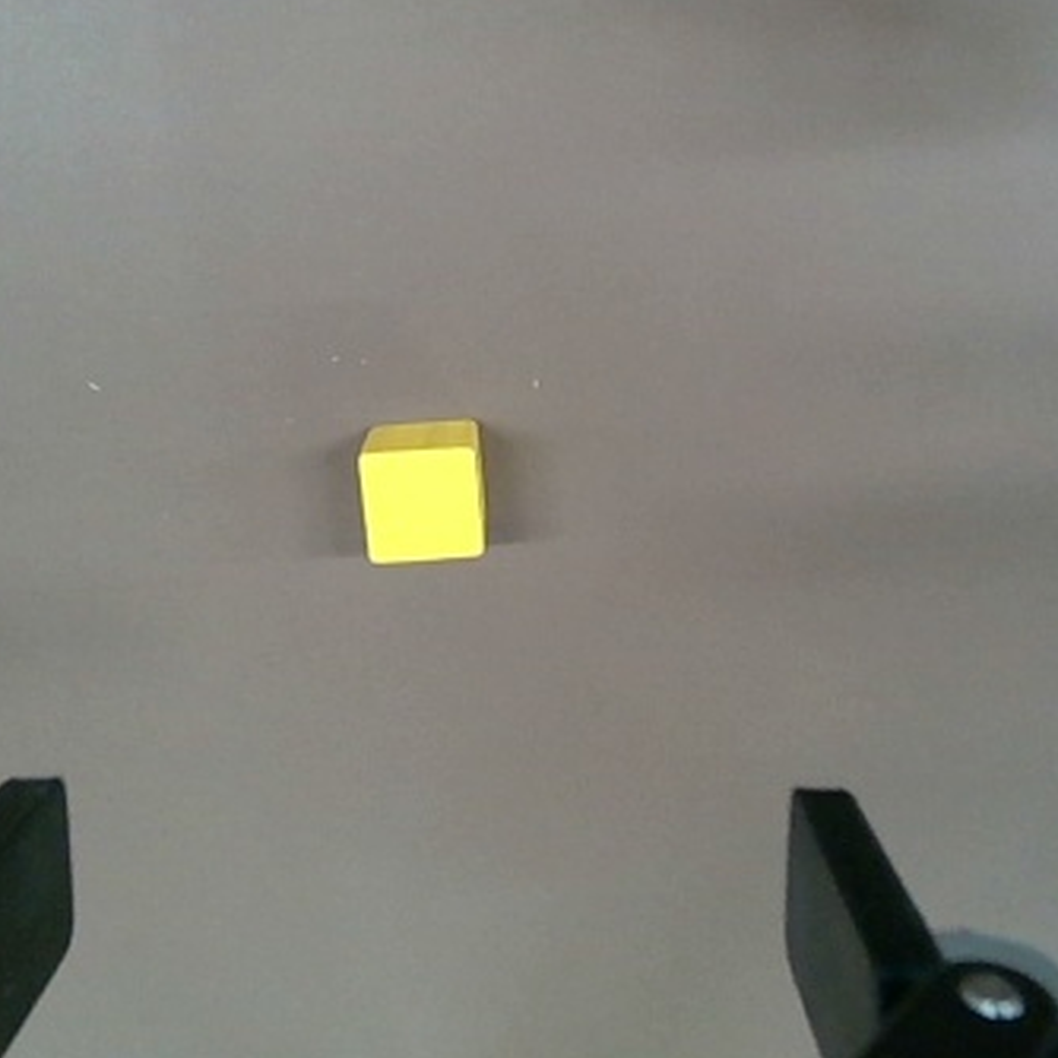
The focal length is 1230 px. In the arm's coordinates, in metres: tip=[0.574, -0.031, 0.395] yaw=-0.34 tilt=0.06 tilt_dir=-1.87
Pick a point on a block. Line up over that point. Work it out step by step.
Block: pixel (422, 492)
Spot straight below the gripper: (486, 352)
Offset right in the image ≈ -0.027 m
Offset up in the image ≈ -0.050 m
Image right, in the arm's axes = (cos(yaw), sin(yaw)) = (cos(-0.34), sin(-0.34)) = (0.943, -0.333)
Image up, in the arm's axes = (-sin(yaw), cos(yaw)) = (0.333, 0.943)
Move = offset right × image right + offset up × image up = -0.027 × (0.943, -0.333) + (-0.050) × (0.333, 0.943) = (-0.042, -0.038) m
New position = tip + move = (0.574, -0.031) + (-0.042, -0.038) = (0.532, -0.069) m
Distance to move = √((-0.042)² + (-0.038)²) = 0.057 m
Lined up already (within 0.02 m)? 0.057 ≥ 0.02, so no
